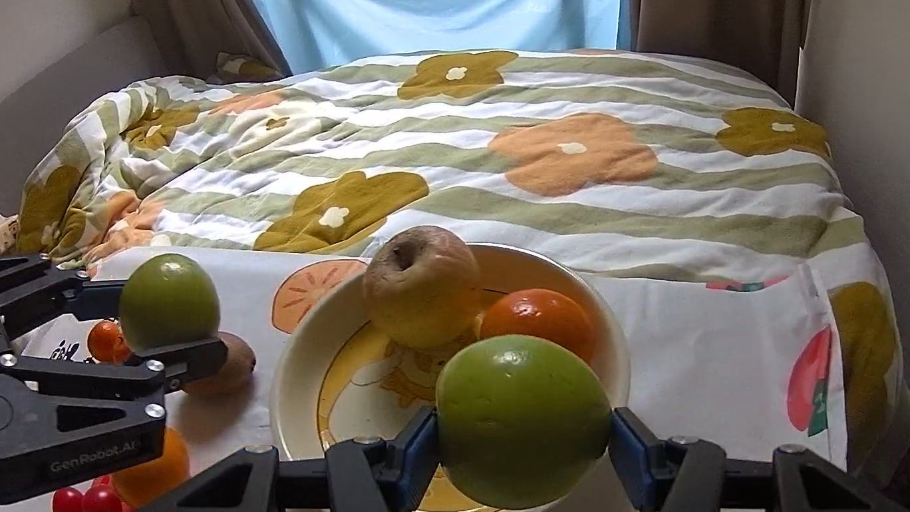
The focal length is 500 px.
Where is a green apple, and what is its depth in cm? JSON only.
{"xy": [525, 414], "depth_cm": 12.0}
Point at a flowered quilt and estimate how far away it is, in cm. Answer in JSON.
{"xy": [624, 165], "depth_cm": 78.6}
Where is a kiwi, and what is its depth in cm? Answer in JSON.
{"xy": [237, 372], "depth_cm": 28.7}
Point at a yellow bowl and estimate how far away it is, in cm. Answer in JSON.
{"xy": [344, 381], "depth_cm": 29.3}
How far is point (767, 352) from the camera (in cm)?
28.6
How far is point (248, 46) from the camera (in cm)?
142.6
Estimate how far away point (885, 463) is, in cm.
51.7
